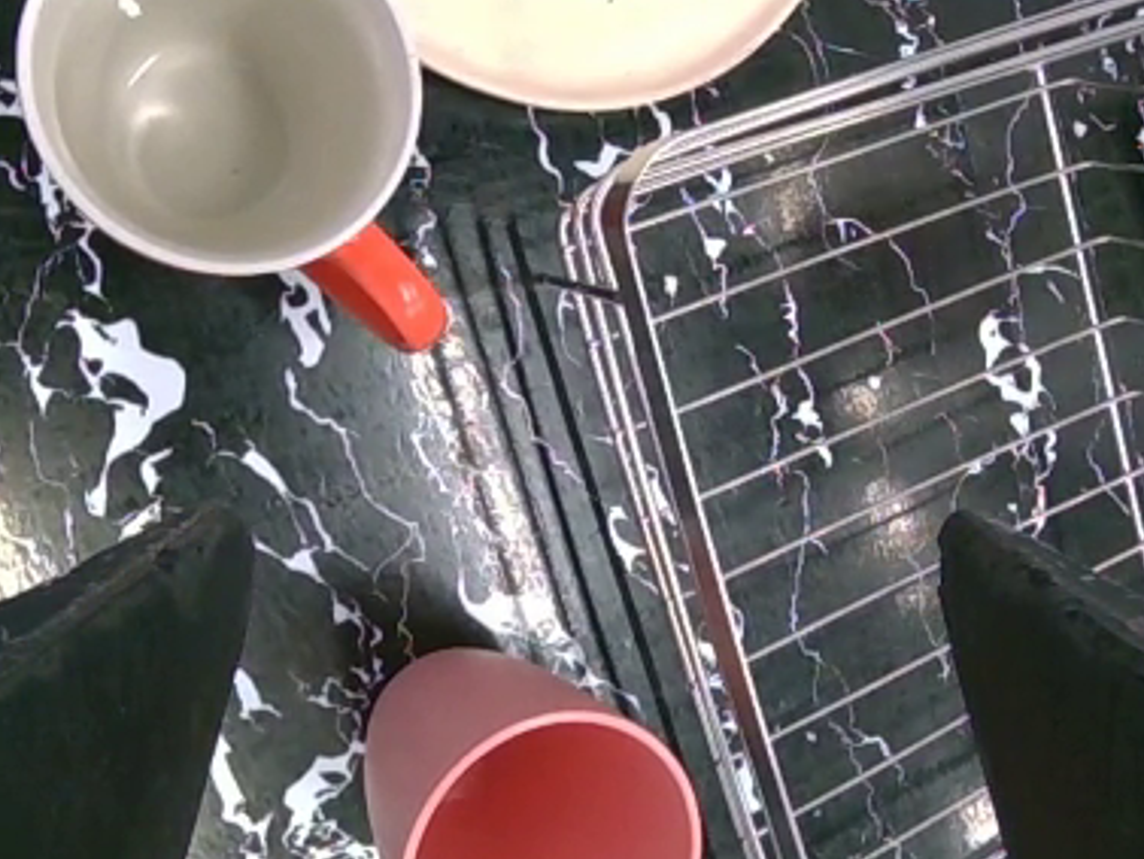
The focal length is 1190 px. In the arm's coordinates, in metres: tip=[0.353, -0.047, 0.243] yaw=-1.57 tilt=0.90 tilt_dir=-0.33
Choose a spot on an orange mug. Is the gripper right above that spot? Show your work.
Orange mug: at (223, 80)
Where the gripper would land: (321, 419)
Offset right in the picture ~ -0.030 m
Offset up in the picture ~ 0.098 m
Picture right, in the arm's axes = (cos(yaw), sin(yaw)) = (cos(-1.57), sin(-1.57)) = (0.001, -1.000)
Picture up, in the arm's axes = (-sin(yaw), cos(yaw)) = (1.000, 0.001)
Move = offset right * picture right + offset up * picture up = -0.030 * (0.001, -1.000) + 0.098 * (1.000, 0.001) = (0.098, 0.030) m
Goal = tip + move = (0.353, -0.047) + (0.098, 0.030) = (0.451, -0.017) m
Distance to move = sqrt(0.098**2 + 0.030**2) = 0.102 m
Lined up (within 0.02 m)? 0.102 >= 0.02, so no
